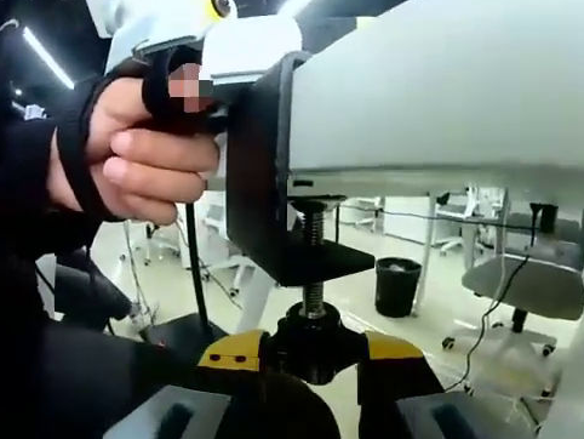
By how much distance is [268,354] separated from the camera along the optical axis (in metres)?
0.089

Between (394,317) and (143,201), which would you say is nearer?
(143,201)

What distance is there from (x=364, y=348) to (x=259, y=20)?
12.0 cm

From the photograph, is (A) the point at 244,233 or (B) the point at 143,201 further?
(B) the point at 143,201

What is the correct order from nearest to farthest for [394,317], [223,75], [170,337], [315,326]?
[223,75]
[315,326]
[170,337]
[394,317]

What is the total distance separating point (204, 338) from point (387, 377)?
3.666ft

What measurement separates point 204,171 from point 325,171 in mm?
90

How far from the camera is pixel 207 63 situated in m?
0.066

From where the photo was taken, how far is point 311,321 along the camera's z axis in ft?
0.304

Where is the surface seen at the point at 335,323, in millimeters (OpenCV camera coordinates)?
(16, 41, 94)

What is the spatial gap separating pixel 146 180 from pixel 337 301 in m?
1.622

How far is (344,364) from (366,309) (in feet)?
4.951

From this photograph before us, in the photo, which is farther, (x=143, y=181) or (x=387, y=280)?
(x=387, y=280)

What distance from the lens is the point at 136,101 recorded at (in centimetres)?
8.3

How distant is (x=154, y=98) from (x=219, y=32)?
0.034 m

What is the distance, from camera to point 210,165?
0.381 ft

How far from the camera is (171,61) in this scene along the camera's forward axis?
71mm

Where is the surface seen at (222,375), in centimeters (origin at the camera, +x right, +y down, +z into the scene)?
(-2.4, 5.1, 7.1)

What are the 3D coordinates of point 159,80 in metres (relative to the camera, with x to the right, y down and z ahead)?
(-0.048, -0.047, 0.071)

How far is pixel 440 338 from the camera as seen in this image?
1.019 metres

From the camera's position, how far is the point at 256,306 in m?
0.729

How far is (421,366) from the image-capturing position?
0.068 metres

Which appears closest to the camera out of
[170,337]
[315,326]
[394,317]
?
[315,326]
